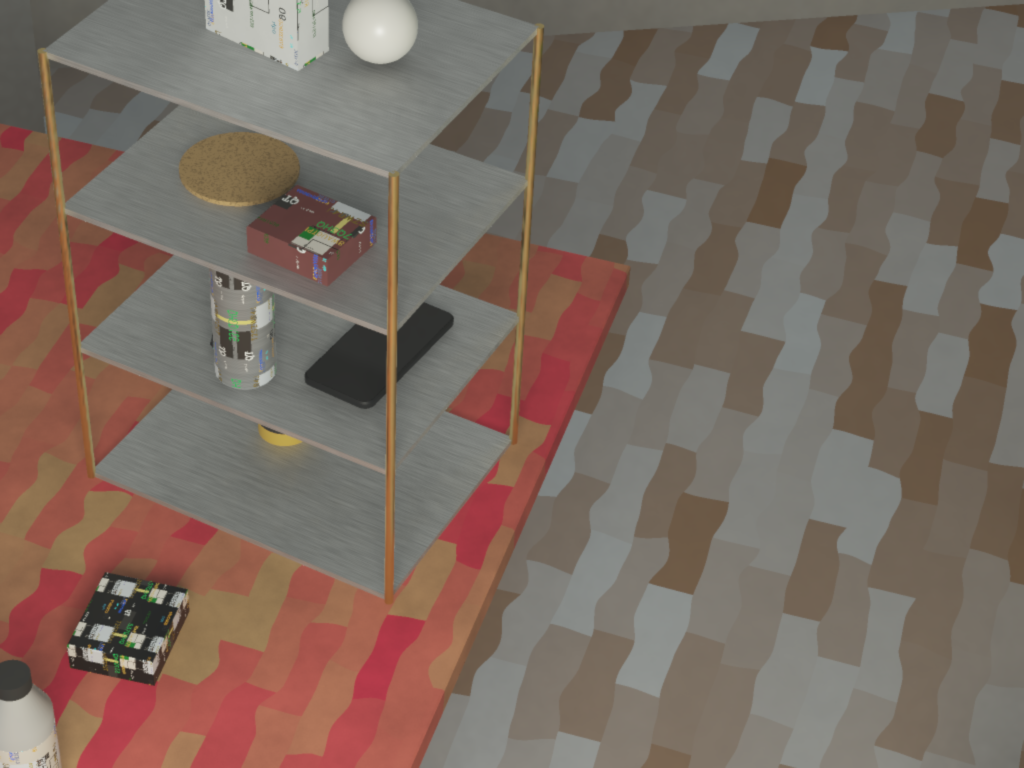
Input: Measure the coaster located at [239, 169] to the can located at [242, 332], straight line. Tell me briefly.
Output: Estimated: 14 cm.
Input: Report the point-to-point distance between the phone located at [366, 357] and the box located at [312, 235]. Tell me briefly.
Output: Estimated: 18 cm.
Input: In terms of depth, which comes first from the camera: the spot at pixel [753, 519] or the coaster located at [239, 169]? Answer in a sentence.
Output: That would be the coaster located at [239, 169].
